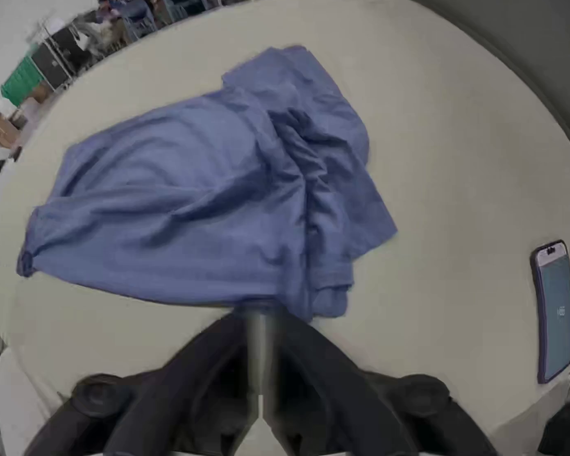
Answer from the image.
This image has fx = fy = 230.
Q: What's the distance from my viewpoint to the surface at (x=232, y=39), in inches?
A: 20.5
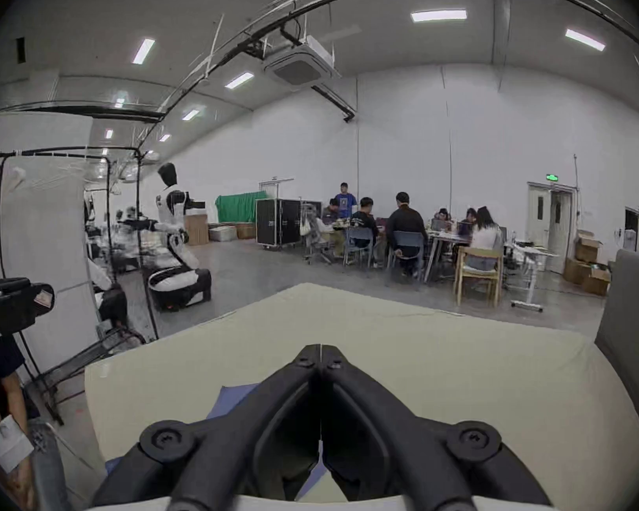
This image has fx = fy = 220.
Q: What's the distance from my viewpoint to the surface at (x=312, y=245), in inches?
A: 167.3
